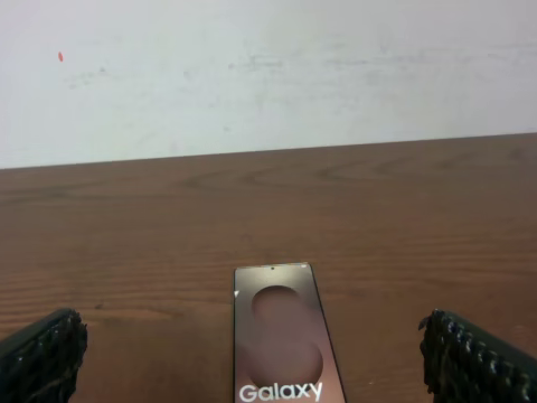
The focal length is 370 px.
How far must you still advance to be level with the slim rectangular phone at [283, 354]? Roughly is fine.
12 centimeters
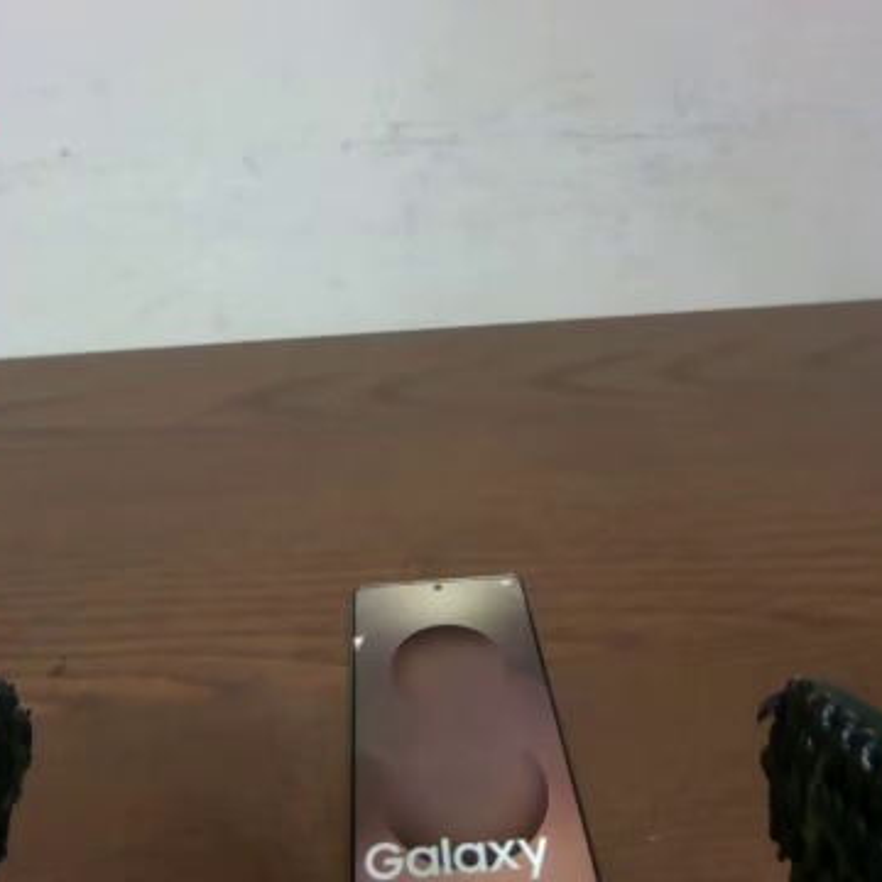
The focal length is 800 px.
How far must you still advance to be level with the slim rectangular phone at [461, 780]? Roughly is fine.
12 centimeters
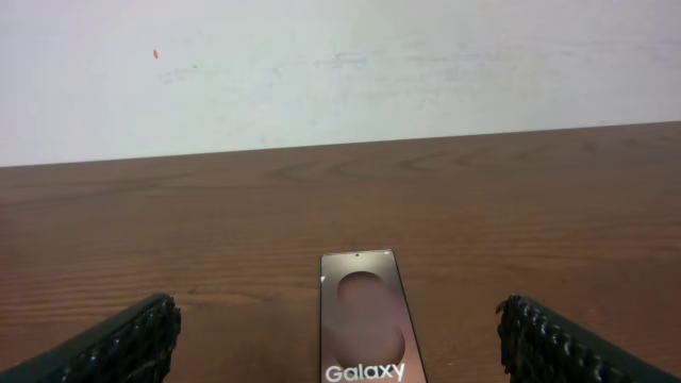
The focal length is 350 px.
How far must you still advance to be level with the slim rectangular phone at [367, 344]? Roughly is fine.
12 centimeters
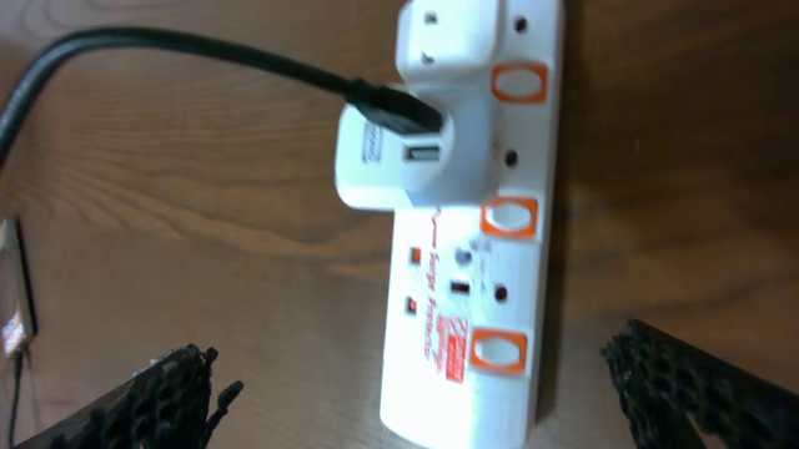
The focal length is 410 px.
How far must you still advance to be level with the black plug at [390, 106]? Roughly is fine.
5 centimeters
